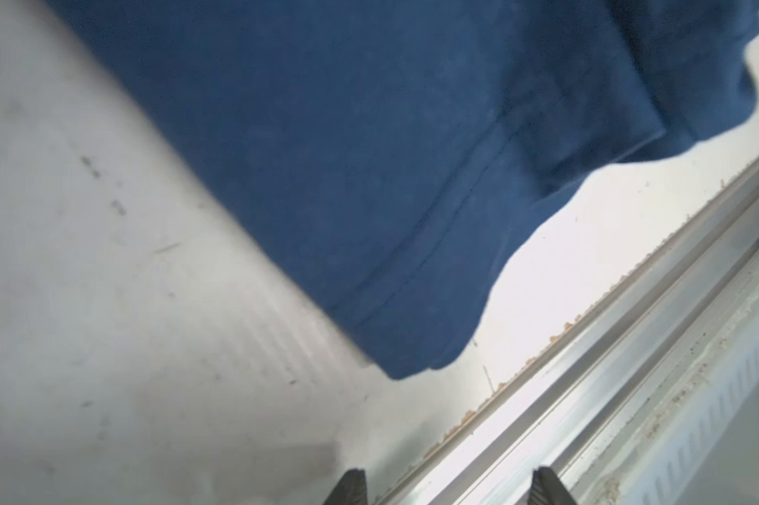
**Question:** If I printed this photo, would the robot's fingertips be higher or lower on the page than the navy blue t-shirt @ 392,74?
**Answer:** Lower.

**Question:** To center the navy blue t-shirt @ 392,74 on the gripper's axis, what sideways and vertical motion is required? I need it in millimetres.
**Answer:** Left by 6 mm and up by 85 mm.

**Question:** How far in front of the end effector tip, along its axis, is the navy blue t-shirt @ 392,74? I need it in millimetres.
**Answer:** About 22 mm.

